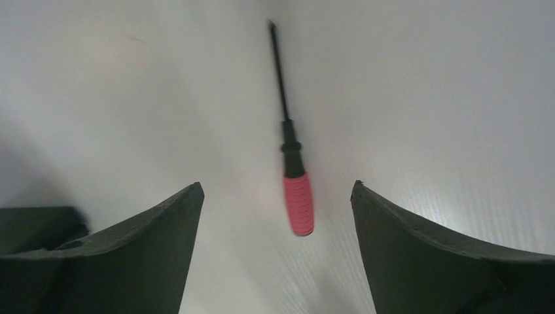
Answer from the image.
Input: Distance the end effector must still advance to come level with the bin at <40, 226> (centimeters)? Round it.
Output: around 3 centimeters
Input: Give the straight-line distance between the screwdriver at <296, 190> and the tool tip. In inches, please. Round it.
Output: around 3 inches
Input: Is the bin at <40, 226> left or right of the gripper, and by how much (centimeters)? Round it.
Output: left: 21 centimeters
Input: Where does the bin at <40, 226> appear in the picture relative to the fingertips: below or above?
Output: below
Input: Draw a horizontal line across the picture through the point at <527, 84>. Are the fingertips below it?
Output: yes
